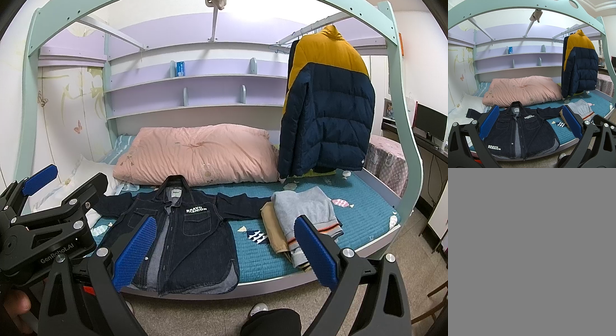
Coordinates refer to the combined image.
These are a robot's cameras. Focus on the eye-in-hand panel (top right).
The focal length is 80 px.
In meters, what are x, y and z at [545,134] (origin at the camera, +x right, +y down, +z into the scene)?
(0.105, 0.370, 0.495)

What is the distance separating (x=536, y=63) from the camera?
4.464 feet

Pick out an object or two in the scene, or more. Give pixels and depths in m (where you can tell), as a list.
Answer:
- teal bed cover [600, 107]
- folded grey garment [581, 110]: 0.522 m
- pink quilt [523, 89]: 0.899 m
- dark denim jacket [520, 130]: 0.541 m

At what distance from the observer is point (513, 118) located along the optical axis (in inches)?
26.61

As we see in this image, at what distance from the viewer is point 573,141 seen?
42.1cm

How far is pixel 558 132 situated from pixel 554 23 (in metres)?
1.812

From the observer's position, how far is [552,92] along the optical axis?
2.879 ft

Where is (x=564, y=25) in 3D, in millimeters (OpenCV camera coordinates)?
(748, -1308, 1306)

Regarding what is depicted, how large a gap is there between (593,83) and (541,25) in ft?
4.340

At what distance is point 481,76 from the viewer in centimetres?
124.9

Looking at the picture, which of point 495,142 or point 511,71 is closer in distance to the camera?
point 495,142

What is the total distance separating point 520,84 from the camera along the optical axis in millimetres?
1026

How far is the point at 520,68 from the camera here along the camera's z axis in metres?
1.267

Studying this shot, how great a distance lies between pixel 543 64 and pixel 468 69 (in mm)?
1278

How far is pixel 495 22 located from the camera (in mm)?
998

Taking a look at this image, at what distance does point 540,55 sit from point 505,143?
4.387ft

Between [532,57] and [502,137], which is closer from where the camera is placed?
[502,137]

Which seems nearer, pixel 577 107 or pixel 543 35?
pixel 577 107
